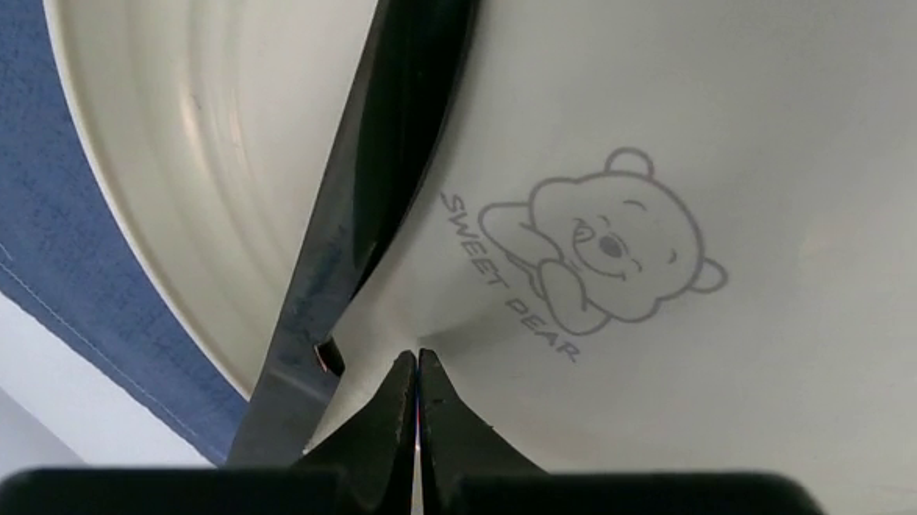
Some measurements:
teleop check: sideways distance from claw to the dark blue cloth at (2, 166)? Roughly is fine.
About 5 inches to the left.
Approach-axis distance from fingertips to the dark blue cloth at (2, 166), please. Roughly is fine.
The dark blue cloth at (2, 166) is 3 inches ahead.
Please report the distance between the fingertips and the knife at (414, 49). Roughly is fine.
About 3 inches straight-line.
